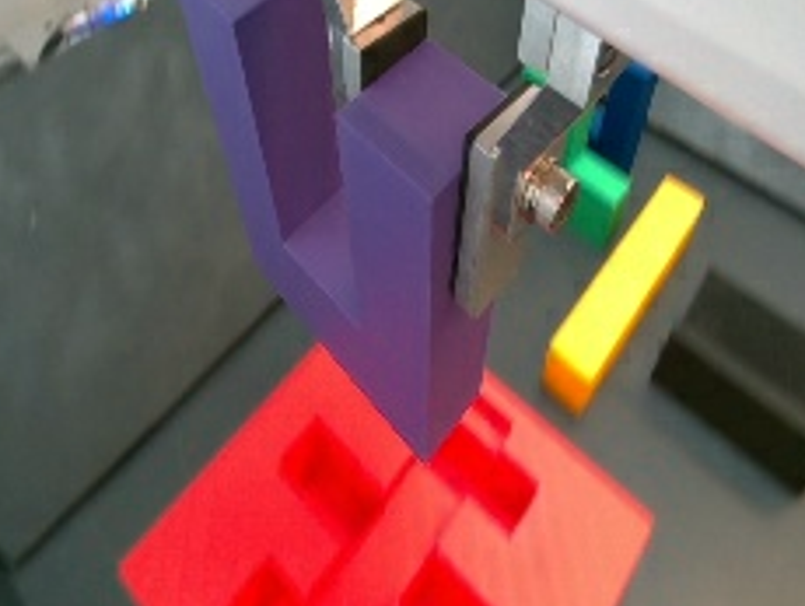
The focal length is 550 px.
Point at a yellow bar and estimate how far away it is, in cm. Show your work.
Position in the image: (582, 352)
Edge pixels: (554, 395), (686, 188)
Span in the image = sqrt((686 - 554)^2 + (395 - 188)^2) = 246 px
Real span ≈ 20.3 cm
Distance = focal length * real span / span in the image = 550 * 20.3 / 246 = 45.4 cm
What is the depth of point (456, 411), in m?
0.192
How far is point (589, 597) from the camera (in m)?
0.312
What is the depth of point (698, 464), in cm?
41.0
